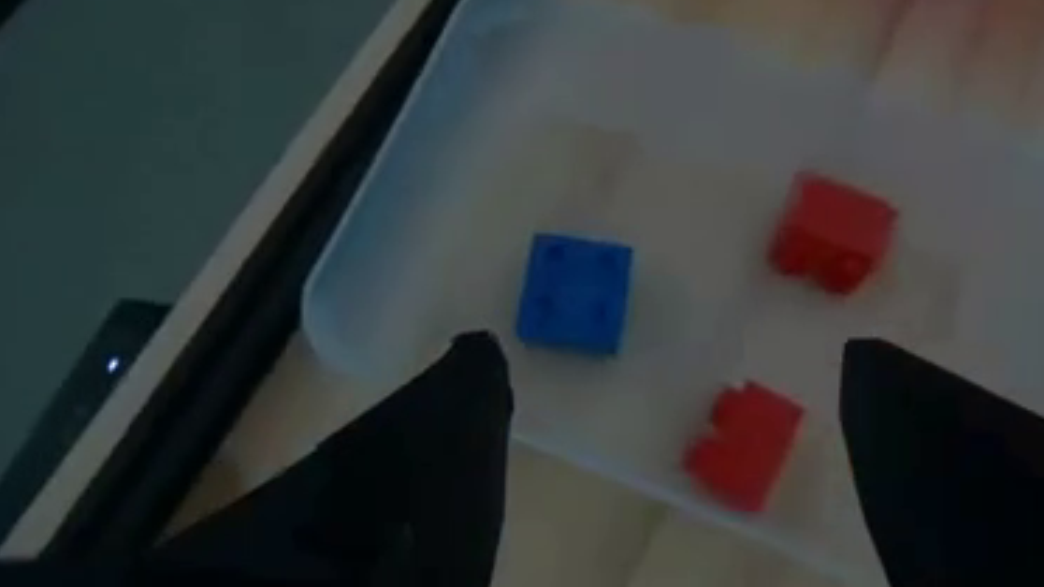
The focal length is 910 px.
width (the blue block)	1.3 inches.
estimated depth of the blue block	10.9 inches.
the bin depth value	10.6 inches.
